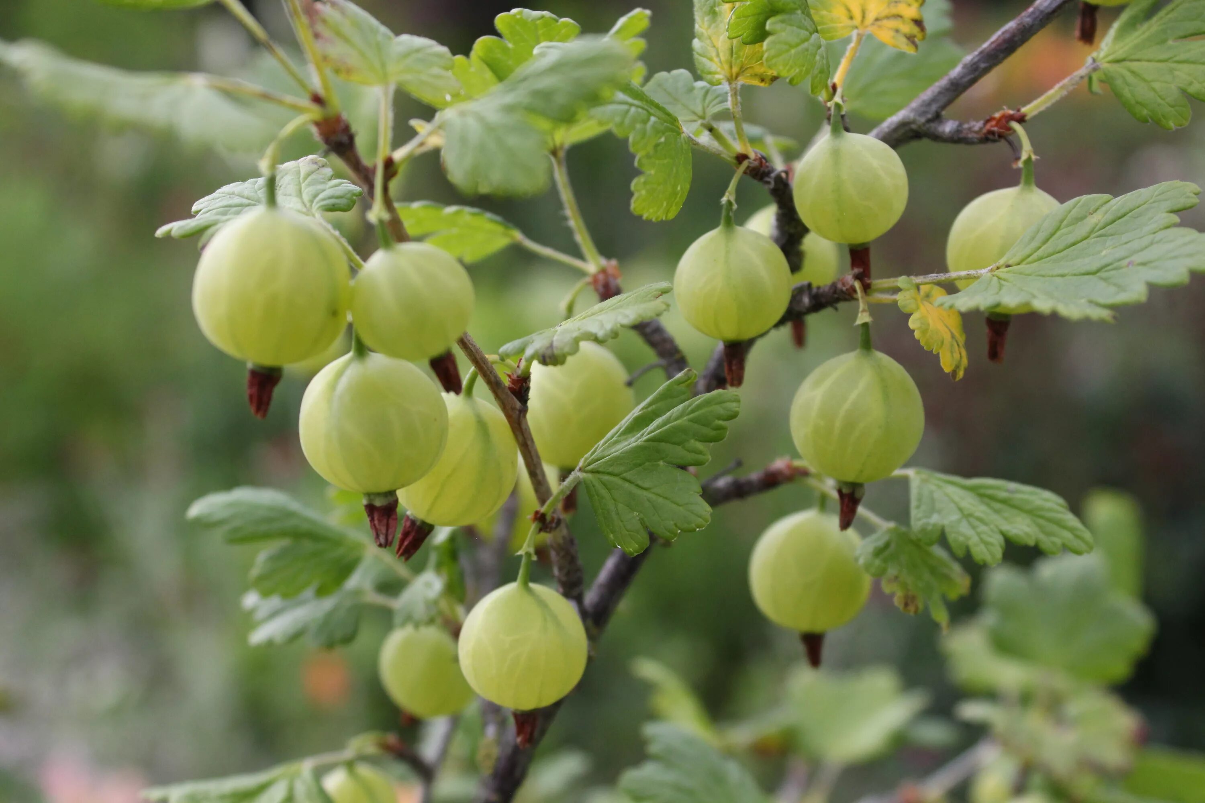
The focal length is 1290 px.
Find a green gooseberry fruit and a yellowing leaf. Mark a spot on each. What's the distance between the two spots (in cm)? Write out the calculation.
Green gooseberry fruit: at (271, 288), depth ≈ 12.3 cm
Yellowing leaf: at (935, 325), depth ≈ 14.2 cm
Gap in the image plane ≈ 6.8 cm
Depth gap = 14.2 − 12.3 = 1.9 cm
Total distance = √(gap in the image plane² + depth gap²) = √(6.8² + 1.9²) = 7.1 cm
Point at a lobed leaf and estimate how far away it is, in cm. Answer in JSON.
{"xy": [291, 195], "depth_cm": 14.8}
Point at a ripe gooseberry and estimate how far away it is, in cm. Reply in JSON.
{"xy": [858, 418], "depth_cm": 14.7}
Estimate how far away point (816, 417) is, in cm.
15.0
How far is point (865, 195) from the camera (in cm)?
14.3
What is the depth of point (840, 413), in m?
0.15
